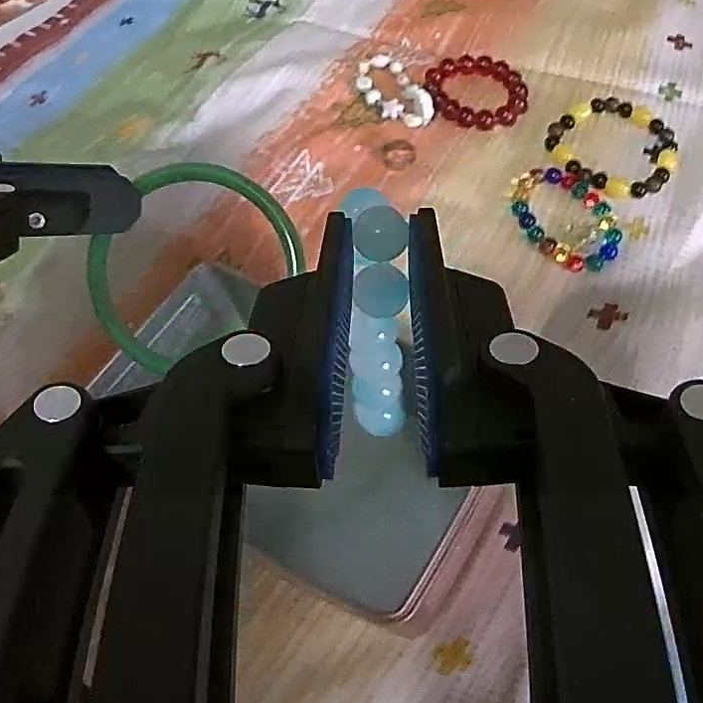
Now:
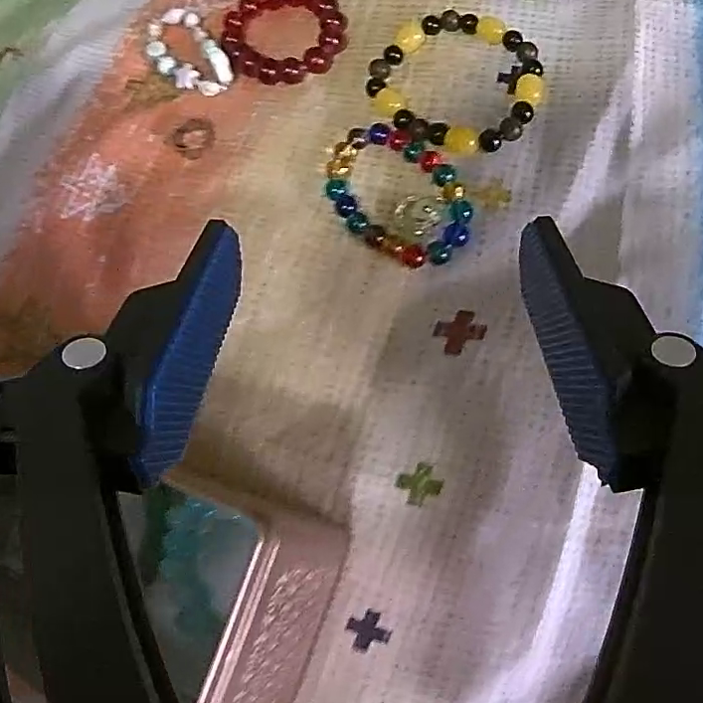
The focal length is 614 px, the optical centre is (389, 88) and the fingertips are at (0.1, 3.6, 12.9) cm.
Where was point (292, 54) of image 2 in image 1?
[486, 108]
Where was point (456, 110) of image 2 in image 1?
[613, 167]
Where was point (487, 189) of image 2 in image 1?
[633, 224]
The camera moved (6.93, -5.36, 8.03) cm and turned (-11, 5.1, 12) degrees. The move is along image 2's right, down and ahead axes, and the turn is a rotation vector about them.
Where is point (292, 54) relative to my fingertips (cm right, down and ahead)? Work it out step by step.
Same point in image 1: (486, 108)
Lens distortion: small
With the camera's turn undone = (486, 108) rotated by (11, -5.1, -12) degrees = (422, -25)
Disparity in x = 422 - 292 = 130 px
Pixels from centre = 422 - 389 = 33 px
Depth = (focal length × move right - pixels from centre × move ahead) / disparity = (614 × 6.93 - 33 × 8.03) / 130 = (4255.02 - 264.99) / 130 = 3990.03 / 130 = 30.7 cm
Right of the camera = (x - centre x) × depth / focal length = (292 - 389) × 30.7 / 614 = -4.9 cm
Down from the camera = (y - centre y) × depth / focal length = (54 - 88) × 30.7 / 614 = -1.7 cm
From the fingertips = (right, down, depth) - fingertips = (-4.9, -1.7, 30.7) - (0.1, 3.6, 12.9) = (-5.0, -5.3, 17.8) cm
Would the fingertips close on that exact spot? no
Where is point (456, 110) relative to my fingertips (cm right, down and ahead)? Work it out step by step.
Same point in image 1: (613, 167)
Lens distortion: small
With the camera's turn undone = (613, 167) rotated by (11, -5.1, -12) degrees = (552, 8)
Disparity in y = 8 - 110 = -102 px
Pixels from centre = 8 - 88 = -80 px
Depth = (focal length × move down - pixels from centre × move ahead) / disparity = (614 × (-5.36) - (-80) × 8.03) / (-102) = (-3291.04 - (-642.4)) / (-102) = -2648.64 / (-102) = 26.0 cm
Right of the camera = (x - centre x) × depth / focal length = (456 - 389) × 26.0 / 614 = 2.8 cm
Down from the camera = (y - centre y) × depth / focal length = (110 - 88) × 26.0 / 614 = 0.9 cm
From the fingertips = (right, down, depth) - fingertips = (2.8, 0.9, 26.0) - (0.1, 3.6, 12.9) = (2.7, -2.7, 13.1) cm
Would the fingertips close on that exact spot? no
